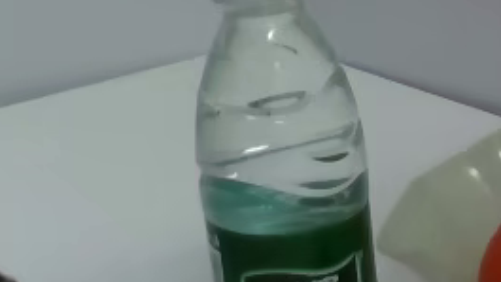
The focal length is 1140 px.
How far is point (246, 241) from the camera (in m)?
0.393
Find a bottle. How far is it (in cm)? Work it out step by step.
Position in the image: (278, 123)
Endpoints: (201, 194), (368, 177)
Apparent size = sqrt((368 - 201)^2 + (194 - 177)^2) = 168 px
Physical size: about 5.8 cm
Depth = focal length * physical size / apparent size = 1140 * 5.8 / 168 = 39.4 cm
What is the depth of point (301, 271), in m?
0.390
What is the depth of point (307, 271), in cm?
39.0
